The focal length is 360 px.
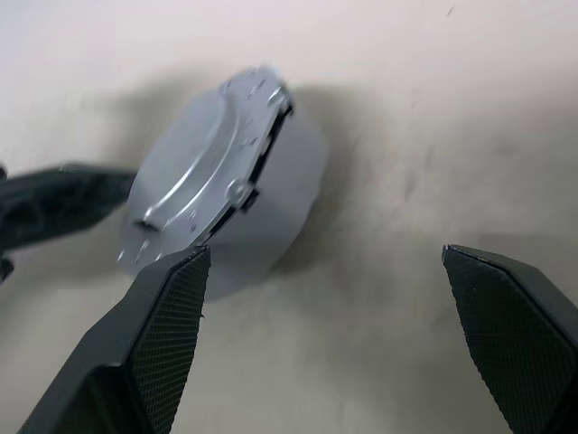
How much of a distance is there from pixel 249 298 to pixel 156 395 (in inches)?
3.02

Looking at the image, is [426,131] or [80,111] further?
[80,111]

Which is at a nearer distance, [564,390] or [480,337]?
[564,390]

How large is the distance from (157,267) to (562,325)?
7.8cm

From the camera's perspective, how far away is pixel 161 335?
0.218 feet

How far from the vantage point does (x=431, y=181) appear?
0.423 feet

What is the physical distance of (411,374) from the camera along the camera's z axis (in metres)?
0.106

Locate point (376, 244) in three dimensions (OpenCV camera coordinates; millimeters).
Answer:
(33, 10, 129)

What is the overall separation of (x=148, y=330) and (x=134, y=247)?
0.255ft

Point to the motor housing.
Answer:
(290, 200)

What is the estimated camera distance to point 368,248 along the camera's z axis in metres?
0.129

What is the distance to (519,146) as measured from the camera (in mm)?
120

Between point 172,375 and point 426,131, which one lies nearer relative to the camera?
point 172,375

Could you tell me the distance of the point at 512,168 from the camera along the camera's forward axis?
118 millimetres

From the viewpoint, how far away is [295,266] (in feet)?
0.454

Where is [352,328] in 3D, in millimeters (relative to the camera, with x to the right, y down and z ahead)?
(23, 38, 121)

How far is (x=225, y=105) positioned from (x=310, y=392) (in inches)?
3.99

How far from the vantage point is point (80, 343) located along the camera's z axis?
2.40 inches
